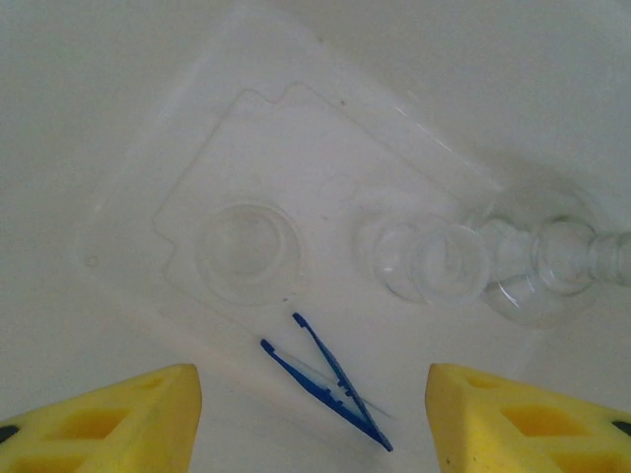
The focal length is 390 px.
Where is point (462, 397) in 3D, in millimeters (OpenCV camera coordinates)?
(29, 30, 72)

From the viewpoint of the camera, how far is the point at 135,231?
0.697 ft

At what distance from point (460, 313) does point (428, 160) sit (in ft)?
0.323

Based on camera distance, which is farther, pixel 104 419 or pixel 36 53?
pixel 36 53

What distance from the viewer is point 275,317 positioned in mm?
226

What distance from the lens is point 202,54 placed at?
0.695 feet

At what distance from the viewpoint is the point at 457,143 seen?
0.765 feet

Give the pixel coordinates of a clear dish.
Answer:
[247,252]

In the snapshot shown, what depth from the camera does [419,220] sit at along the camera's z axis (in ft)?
0.770

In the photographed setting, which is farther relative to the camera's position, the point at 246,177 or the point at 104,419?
the point at 246,177

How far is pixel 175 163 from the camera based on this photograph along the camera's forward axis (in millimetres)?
212

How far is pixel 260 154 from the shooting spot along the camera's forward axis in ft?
0.715

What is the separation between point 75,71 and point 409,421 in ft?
0.928

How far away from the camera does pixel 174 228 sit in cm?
21.5

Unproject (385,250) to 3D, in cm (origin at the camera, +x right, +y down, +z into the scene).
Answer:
(4.5, 0.8, 23.3)

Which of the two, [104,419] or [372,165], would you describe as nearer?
[104,419]

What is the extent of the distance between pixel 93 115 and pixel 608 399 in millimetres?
319

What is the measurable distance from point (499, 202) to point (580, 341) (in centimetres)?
9.9
